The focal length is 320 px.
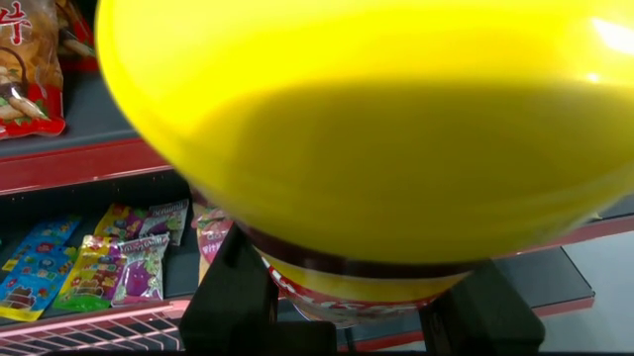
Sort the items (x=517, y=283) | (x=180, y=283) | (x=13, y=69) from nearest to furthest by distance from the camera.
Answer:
(x=13, y=69) → (x=180, y=283) → (x=517, y=283)

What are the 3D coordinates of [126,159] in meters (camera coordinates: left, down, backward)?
(0.210, -0.029, -0.342)

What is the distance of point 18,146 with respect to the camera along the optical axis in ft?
1.10

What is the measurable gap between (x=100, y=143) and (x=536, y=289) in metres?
1.19

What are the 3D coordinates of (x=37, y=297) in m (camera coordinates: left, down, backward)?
(0.603, 0.234, -0.671)

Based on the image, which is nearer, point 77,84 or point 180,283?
point 77,84

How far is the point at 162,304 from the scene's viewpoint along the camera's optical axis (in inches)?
25.01

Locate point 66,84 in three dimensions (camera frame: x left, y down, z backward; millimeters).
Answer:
(345, -140, -426)

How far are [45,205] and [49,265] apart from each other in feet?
0.52

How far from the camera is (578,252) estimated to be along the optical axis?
1.16 metres

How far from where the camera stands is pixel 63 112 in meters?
0.38

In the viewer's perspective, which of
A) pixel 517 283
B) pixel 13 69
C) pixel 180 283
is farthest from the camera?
pixel 517 283

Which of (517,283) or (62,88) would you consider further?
(517,283)

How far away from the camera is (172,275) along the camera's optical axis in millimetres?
673

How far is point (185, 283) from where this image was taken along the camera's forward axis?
661 millimetres

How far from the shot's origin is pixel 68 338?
0.67 metres

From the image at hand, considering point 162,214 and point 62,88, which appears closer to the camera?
point 62,88

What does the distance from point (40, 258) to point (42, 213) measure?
13.3 centimetres

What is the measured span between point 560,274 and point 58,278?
1383 millimetres

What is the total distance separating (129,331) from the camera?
26.69 inches

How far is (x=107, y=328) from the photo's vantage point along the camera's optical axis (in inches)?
26.13

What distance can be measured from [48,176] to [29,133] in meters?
0.05
